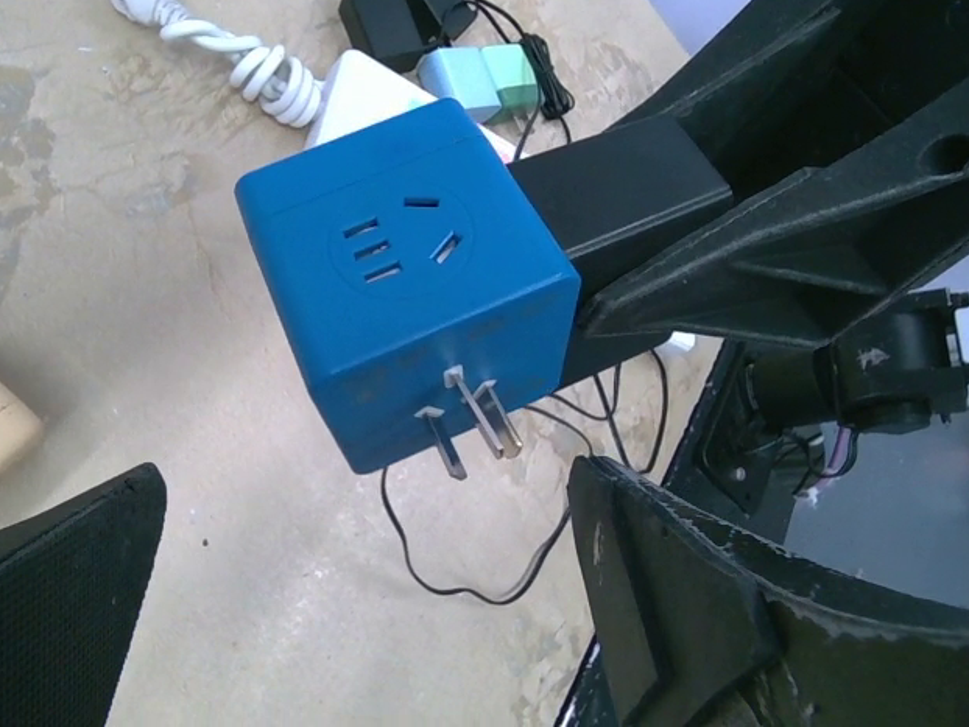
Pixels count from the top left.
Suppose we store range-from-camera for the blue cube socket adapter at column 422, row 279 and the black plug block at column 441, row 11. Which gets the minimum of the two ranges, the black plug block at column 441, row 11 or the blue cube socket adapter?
the blue cube socket adapter

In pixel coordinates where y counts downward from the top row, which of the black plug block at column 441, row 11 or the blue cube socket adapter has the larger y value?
the blue cube socket adapter

